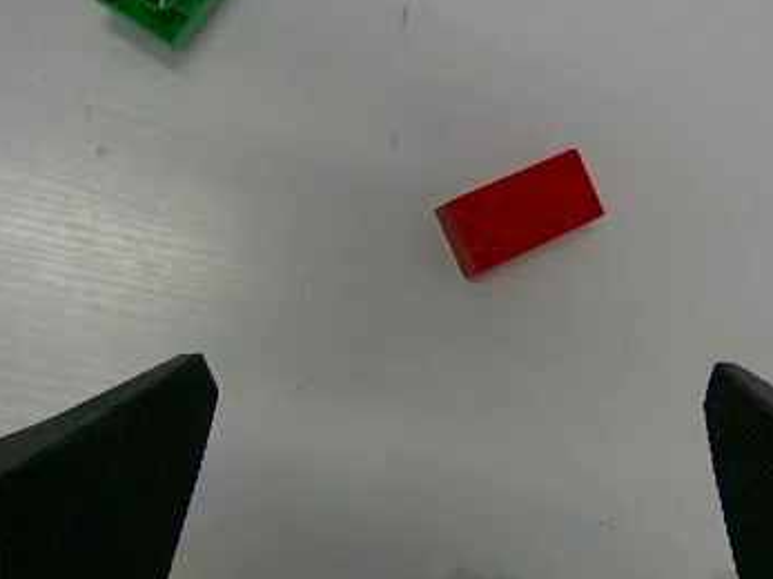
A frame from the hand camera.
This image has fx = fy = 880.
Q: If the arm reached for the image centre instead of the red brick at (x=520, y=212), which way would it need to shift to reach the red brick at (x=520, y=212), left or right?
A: right
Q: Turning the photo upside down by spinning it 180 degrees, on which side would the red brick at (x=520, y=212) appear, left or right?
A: left
